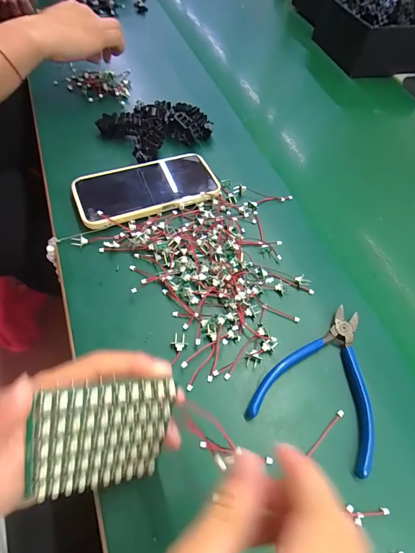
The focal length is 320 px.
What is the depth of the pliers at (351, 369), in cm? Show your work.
Edge pixels: (356, 312), (356, 477)
Actual size parallel to the image plane ≈ 15.1 cm
Size in pixels = 477 − 312 = 165 px
Depth = focal length × actual size ÷ size in pixels = 320 × 15.1 ÷ 165 = 29.3 cm
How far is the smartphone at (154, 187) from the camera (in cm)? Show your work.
Edge pixels: (76, 207), (211, 170)
Actual size parallel to the image plane ≈ 16.9 cm
Size in pixels = √((211 − 76)² + (207 − 170)²) = 140 px
Depth = focal length × actual size ÷ size in pixels = 320 × 16.9 ÷ 140 = 38.6 cm
